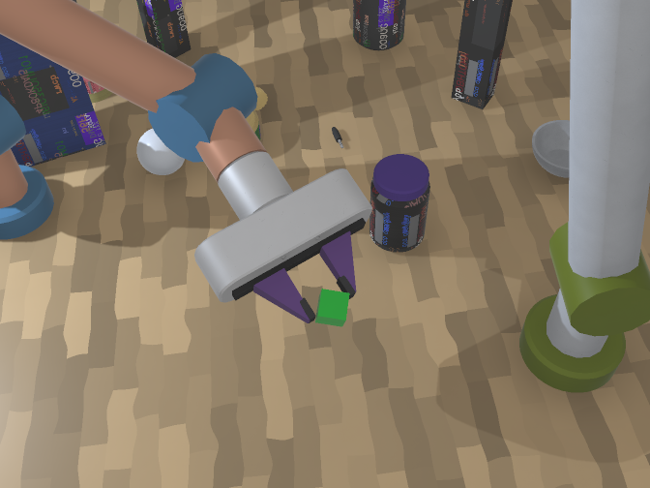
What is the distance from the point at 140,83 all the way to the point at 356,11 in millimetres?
456

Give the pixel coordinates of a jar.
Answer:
[398,202]

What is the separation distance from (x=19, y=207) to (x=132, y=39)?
28.3cm

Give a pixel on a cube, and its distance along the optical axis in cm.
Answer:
[332,307], 61.7 cm

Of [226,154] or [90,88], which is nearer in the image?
[226,154]

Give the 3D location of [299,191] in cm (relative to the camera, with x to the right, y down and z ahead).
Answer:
(-2.2, -4.5, 63.0)

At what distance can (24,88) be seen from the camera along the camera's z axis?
0.825 metres

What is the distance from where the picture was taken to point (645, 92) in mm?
434

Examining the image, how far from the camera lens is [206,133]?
641 mm

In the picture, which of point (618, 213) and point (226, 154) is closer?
point (618, 213)

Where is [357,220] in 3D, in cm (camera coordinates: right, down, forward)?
(2.9, -2.1, 65.2)

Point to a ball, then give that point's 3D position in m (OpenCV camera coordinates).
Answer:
(157, 155), at (-0.193, -0.102, 0.848)

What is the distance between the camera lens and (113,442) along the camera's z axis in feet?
2.220

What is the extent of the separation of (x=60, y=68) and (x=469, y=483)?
2.017 ft

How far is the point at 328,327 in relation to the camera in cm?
74.8

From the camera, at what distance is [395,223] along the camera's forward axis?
762 mm

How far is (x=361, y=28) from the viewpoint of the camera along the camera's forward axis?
1.012 metres

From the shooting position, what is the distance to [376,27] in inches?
39.31

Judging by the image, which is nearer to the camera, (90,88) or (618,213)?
(618,213)

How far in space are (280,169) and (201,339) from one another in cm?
24.8
